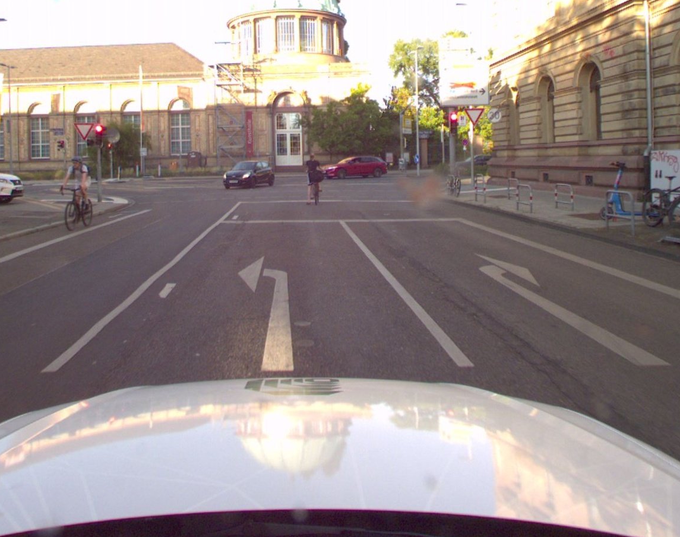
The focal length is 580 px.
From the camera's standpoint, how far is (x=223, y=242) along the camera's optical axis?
35.2 feet

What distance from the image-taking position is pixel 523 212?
599 inches

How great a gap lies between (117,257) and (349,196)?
14.7 m

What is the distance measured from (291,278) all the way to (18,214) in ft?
43.1

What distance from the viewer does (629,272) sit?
25.9ft

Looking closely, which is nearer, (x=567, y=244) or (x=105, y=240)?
(x=567, y=244)

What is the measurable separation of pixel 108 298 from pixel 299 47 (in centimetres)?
5413

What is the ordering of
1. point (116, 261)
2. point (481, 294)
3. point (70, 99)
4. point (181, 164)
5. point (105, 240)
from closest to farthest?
point (481, 294) < point (116, 261) < point (105, 240) < point (181, 164) < point (70, 99)

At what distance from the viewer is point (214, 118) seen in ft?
178

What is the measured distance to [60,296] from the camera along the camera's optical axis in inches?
260

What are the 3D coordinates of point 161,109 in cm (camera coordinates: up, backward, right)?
(1571, -5491, -1811)

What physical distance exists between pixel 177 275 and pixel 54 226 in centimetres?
897

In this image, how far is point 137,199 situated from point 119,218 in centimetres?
928

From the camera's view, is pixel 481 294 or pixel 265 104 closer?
pixel 481 294

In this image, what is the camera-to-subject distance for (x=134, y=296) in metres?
6.45

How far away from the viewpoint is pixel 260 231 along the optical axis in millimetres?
12277

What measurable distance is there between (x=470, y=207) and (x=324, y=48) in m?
45.1

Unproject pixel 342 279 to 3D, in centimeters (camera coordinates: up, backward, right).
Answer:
(-11, -744, 0)

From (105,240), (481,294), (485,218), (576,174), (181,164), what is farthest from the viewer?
(181,164)

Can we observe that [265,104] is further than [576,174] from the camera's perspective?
Yes

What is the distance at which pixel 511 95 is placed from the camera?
83.2ft

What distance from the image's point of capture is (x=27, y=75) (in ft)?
180

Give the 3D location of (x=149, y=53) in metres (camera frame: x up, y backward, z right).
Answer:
(23.08, -58.68, -21.08)
